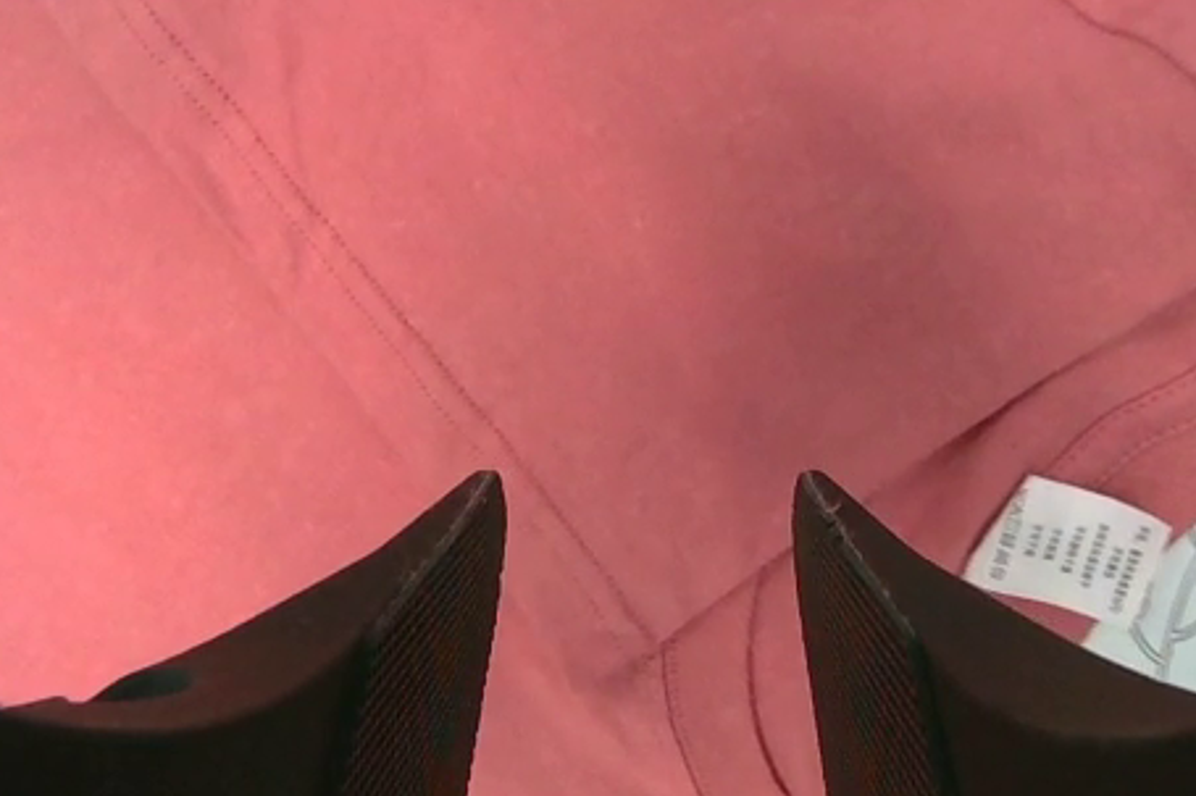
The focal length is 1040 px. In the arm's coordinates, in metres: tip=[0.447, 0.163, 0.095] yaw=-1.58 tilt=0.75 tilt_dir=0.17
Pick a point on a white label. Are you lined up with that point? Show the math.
White label: at (1071, 555)
Where the gripper would land if it went straight down: (708, 403)
Error right in the picture ≈ 0.076 m
Error up in the picture ≈ -0.030 m
Picture right, in the arm's axes = (cos(yaw), sin(yaw)) = (cos(-1.58), sin(-1.58)) = (-0.009, -1.000)
Picture up, in the arm's axes = (-sin(yaw), cos(yaw)) = (1.000, -0.009)
Move = error right × picture right + error up × picture up = 0.076 × (-0.009, -1.000) + (-0.030) × (1.000, -0.009) = (-0.031, -0.076) m
New position = tip + move = (0.447, 0.163) + (-0.031, -0.076) = (0.416, 0.087) m
Distance to move = √((-0.031)² + (-0.076)²) = 0.082 m
Lined up (within 0.02 m)? 0.082 ≥ 0.02, so no
